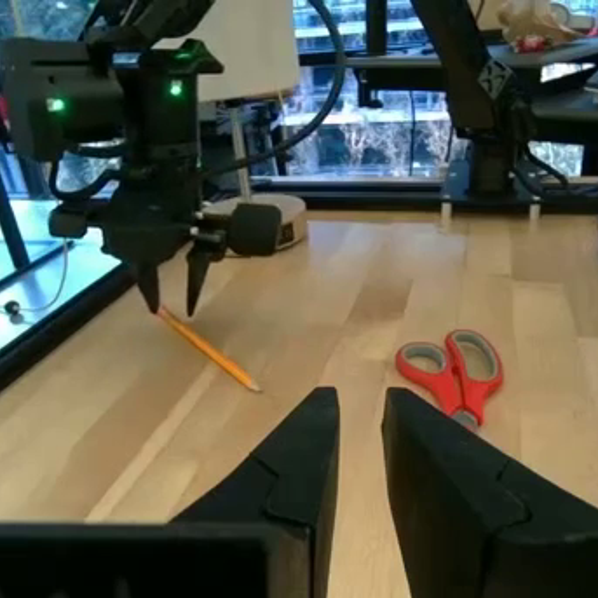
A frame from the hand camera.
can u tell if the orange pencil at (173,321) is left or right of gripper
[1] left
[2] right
1

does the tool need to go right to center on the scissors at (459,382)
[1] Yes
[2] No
1

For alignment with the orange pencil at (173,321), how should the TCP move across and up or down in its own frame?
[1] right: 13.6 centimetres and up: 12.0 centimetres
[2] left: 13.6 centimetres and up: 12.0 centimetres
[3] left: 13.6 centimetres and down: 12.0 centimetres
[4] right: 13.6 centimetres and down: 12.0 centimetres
3

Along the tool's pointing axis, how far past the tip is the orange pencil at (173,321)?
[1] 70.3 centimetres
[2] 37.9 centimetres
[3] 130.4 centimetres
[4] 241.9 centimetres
2

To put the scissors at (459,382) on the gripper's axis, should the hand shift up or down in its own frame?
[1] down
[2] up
1

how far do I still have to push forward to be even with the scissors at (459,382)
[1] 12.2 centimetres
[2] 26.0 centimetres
2

